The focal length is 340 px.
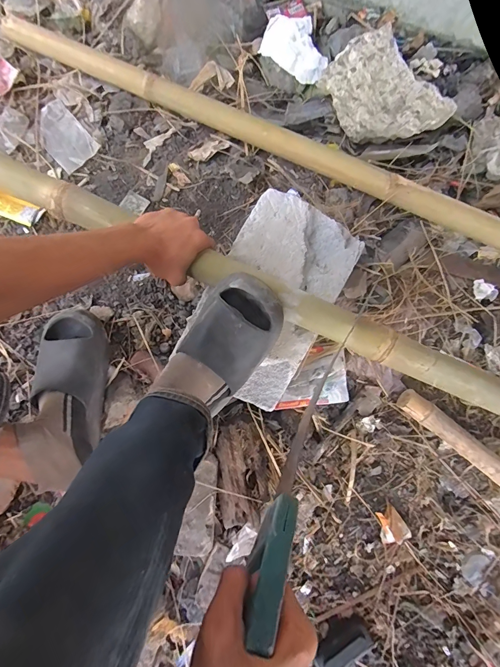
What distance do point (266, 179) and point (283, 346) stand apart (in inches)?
14.63

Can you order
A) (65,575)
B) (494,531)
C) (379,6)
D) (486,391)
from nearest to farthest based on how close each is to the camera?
(65,575) → (486,391) → (494,531) → (379,6)

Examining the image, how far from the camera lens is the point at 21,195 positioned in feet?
1.668

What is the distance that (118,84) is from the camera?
708mm

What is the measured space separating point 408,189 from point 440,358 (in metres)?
0.329

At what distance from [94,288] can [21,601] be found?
0.573 metres

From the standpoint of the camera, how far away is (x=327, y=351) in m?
0.635

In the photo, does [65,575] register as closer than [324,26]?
Yes

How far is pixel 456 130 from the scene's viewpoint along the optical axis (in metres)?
0.708

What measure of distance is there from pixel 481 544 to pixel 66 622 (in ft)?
2.355

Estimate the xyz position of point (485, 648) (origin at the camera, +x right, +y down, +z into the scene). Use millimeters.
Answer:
(401, 536, 586)

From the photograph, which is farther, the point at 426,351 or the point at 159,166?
the point at 159,166

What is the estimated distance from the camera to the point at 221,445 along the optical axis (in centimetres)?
62.3

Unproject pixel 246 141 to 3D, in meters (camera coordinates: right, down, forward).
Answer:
(-0.008, -0.395, 0.710)

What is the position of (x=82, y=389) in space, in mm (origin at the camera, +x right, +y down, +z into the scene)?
(-278, 93, 570)

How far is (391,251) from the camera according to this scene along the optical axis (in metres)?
0.668

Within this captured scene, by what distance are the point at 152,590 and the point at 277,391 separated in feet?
1.213

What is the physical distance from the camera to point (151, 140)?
705mm

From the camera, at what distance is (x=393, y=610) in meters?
0.600

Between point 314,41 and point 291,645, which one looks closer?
point 291,645

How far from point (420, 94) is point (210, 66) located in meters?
0.421

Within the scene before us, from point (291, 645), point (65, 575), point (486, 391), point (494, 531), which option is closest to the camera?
point (65, 575)

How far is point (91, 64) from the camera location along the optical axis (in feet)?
2.287
